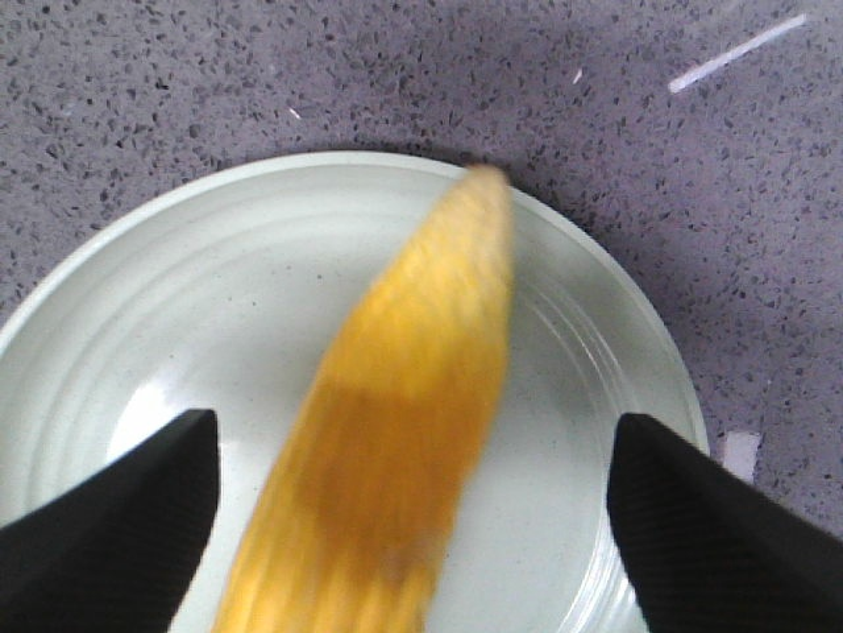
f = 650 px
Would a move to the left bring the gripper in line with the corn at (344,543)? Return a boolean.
True
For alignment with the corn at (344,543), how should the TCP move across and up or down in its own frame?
Left by 0.7 inches and down by 1.1 inches.
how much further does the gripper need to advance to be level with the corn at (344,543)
0.4 inches.
